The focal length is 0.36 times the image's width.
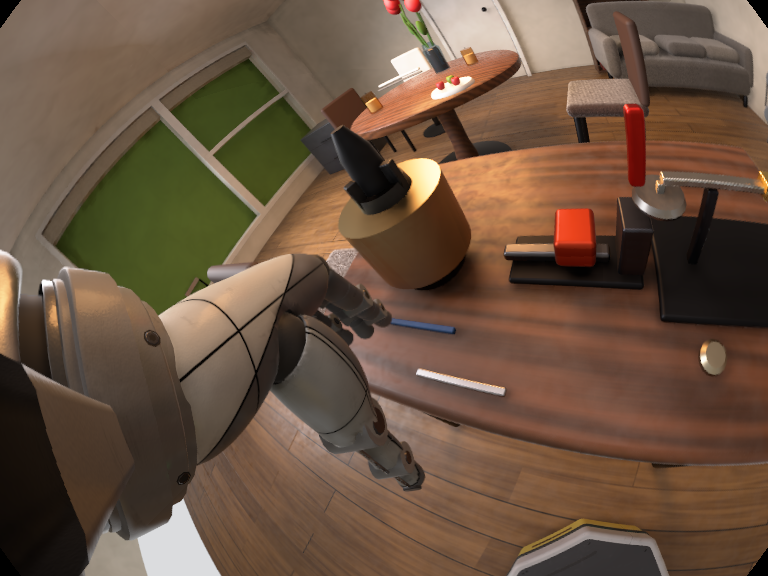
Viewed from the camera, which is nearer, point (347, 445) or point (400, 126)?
point (347, 445)

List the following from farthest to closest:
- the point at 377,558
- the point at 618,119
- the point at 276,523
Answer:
the point at 618,119, the point at 276,523, the point at 377,558

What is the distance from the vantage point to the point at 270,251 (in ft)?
11.20

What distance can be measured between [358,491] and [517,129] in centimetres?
286.9

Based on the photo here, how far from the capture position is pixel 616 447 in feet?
0.60

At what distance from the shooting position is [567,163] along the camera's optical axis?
17.28 inches

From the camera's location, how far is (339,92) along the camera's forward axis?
164.56 inches

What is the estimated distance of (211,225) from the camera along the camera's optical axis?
11.020 ft

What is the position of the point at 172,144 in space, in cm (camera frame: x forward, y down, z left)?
(272.2, -198.7, 292.8)

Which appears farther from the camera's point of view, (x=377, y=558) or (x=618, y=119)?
(x=618, y=119)

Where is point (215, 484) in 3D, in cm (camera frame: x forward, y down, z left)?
(152.9, 154.5, 132.5)

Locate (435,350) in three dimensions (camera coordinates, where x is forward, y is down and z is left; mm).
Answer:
(388, 89, -74)

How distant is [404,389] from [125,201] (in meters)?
4.07

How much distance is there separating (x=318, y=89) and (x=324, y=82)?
0.18m

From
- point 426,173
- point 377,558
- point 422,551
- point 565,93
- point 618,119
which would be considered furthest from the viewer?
point 565,93

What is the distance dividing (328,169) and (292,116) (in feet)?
5.08

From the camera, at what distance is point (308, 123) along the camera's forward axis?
13.710 feet

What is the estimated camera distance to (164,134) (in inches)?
102.19

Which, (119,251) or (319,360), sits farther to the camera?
(119,251)

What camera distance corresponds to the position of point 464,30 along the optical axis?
245.2cm

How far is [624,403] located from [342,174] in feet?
12.79

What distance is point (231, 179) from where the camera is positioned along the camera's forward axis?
3212mm

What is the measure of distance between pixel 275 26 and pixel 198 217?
368.0cm
